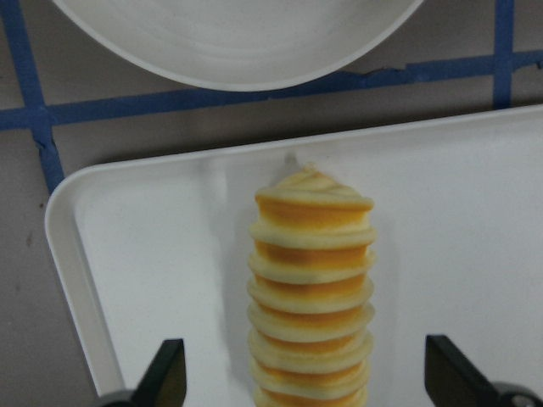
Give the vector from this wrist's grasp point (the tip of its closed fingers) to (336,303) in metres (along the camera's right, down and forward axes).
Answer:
(0.017, -0.012, 0.020)

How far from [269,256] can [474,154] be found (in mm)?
128

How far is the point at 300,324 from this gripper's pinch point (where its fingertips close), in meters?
0.020

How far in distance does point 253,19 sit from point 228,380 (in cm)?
21.1

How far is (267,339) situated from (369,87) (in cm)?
13.7

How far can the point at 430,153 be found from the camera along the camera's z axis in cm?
21.6

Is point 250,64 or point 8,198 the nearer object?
point 250,64

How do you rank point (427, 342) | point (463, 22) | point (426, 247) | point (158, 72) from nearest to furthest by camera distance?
1. point (427, 342)
2. point (158, 72)
3. point (463, 22)
4. point (426, 247)

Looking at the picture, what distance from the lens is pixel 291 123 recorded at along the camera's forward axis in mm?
209

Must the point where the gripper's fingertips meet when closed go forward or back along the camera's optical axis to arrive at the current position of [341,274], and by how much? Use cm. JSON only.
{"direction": "forward", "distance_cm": 2.0}

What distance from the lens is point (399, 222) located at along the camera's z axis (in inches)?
8.92

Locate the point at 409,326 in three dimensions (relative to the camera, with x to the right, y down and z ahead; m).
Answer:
(0.085, 0.077, 0.247)

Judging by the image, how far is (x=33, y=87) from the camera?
0.643 feet

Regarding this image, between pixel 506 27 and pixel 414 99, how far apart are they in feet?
0.187

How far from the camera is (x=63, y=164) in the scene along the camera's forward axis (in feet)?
0.682

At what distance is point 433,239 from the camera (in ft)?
0.756

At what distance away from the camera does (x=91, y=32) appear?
16.1 centimetres

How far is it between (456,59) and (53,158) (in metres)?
0.216

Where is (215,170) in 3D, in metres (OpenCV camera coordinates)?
(-0.031, -0.018, 0.211)

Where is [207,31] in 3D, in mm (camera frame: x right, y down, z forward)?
(-31, -81, 185)

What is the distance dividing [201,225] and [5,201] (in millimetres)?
106

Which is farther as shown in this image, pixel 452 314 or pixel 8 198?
pixel 452 314

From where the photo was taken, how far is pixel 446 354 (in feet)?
0.420

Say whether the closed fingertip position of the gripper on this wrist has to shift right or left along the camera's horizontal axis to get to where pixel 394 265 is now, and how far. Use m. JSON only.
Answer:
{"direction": "right", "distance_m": 0.060}

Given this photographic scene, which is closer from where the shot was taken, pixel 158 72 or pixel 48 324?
pixel 158 72

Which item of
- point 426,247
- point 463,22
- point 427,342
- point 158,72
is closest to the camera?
point 427,342

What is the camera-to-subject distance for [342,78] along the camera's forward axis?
0.203 m
